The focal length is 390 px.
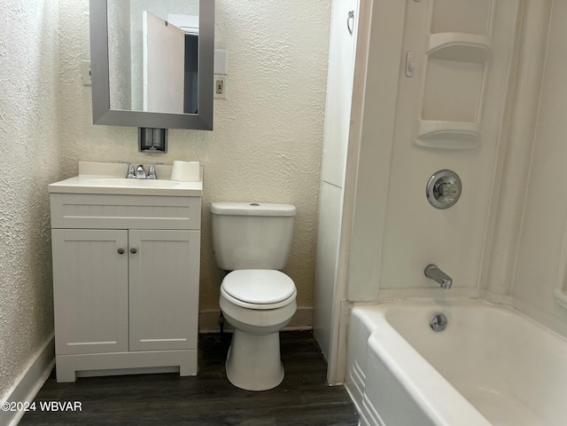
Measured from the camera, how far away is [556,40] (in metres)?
1.49

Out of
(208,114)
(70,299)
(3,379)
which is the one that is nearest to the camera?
(3,379)

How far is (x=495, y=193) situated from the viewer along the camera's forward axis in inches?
66.7

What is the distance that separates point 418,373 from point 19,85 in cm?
167

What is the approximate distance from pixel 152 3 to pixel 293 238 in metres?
1.35

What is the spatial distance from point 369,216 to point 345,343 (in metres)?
0.57

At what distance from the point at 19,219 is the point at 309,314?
1498 millimetres

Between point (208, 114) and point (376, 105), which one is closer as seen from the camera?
point (376, 105)

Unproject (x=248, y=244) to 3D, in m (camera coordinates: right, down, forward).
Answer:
(-0.17, 0.15, 1.92)

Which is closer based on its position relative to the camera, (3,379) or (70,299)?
(3,379)

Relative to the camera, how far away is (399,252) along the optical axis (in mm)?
1685

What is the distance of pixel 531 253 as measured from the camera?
159 centimetres

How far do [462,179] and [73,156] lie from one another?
183 cm

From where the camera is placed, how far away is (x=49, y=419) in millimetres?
1427

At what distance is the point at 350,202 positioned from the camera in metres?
1.62

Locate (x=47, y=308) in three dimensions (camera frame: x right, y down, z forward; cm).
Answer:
(-107, 43, 177)

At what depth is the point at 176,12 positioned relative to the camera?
182 centimetres

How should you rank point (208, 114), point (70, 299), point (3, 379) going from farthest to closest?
point (208, 114) → point (70, 299) → point (3, 379)

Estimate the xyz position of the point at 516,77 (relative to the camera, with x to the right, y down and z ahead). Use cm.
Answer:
(96, -56, 161)

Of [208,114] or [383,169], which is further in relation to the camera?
[208,114]

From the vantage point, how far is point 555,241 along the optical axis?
1.48 m

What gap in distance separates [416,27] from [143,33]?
1.23 meters

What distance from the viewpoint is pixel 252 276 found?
5.83 ft
